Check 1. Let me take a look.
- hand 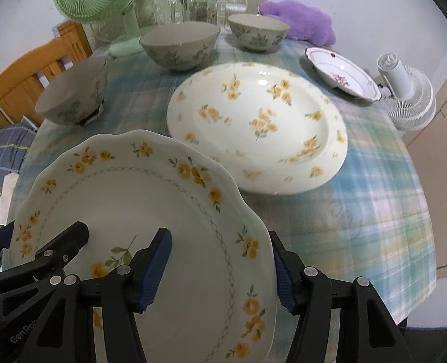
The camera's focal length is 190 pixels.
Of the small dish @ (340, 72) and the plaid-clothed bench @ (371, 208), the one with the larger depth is the small dish.
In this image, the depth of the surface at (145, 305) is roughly 6.1cm.
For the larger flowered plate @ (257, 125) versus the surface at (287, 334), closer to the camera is the surface at (287, 334).
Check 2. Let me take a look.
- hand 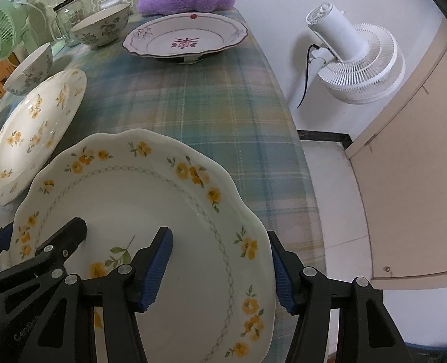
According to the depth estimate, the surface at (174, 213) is 12.1cm from the camera.
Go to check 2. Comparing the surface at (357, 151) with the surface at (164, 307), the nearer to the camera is the surface at (164, 307).
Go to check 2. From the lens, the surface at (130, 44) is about 18.4cm away.
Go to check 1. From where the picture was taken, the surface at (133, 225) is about 12.3cm away.
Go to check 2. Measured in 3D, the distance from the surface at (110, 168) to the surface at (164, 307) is 10.8cm.
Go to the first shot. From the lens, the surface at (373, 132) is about 23.6cm away.
